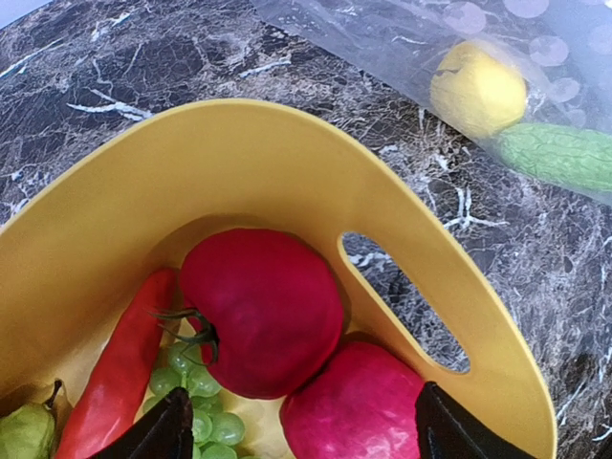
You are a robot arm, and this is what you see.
What's the depth to the point at (136,318) in millimeters? Number only.
Answer:
155
what is distance of the point at (28,136) to the camera
(Unit: millimeters) Number only.
Answer:
189
Do you think the point at (366,362) or the point at (530,151) is closer to the camera?
Answer:
point at (366,362)
Could you tell me how far apart the point at (481,67) and the point at (28,136) really are in millimeters? Number only.
Answer:
334
does the point at (379,373) sit further than 200 millimeters away from the lens
(yes/no)
Answer:
no
